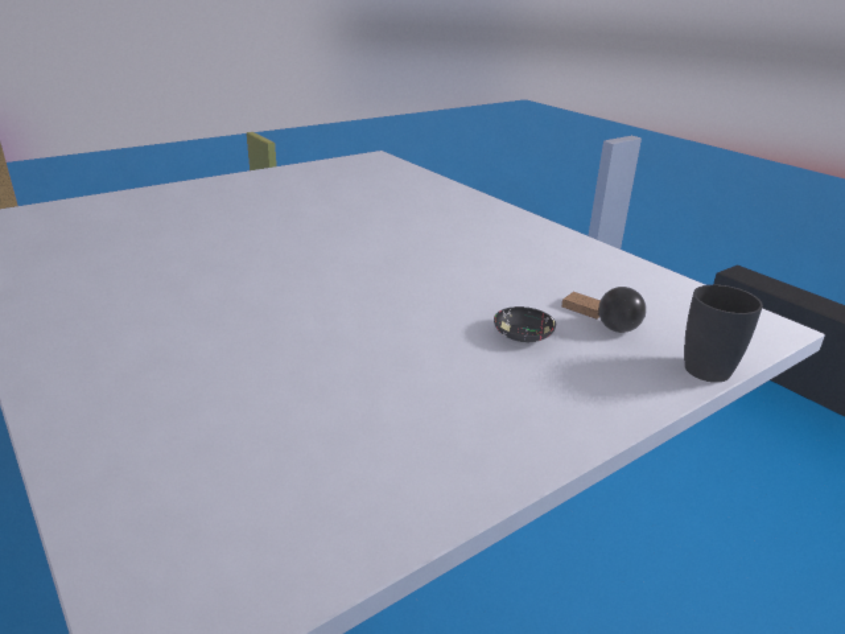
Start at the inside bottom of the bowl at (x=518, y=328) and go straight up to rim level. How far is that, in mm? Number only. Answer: 18
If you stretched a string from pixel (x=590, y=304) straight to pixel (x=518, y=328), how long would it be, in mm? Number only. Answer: 134
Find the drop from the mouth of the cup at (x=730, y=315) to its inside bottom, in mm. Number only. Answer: 101
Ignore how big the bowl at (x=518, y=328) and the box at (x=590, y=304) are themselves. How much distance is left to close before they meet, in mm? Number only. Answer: 71
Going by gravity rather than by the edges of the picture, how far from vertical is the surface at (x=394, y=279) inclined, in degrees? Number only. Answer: 90
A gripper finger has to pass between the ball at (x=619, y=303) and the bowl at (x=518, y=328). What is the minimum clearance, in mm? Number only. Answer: 68
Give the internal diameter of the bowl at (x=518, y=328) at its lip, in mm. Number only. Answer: 81
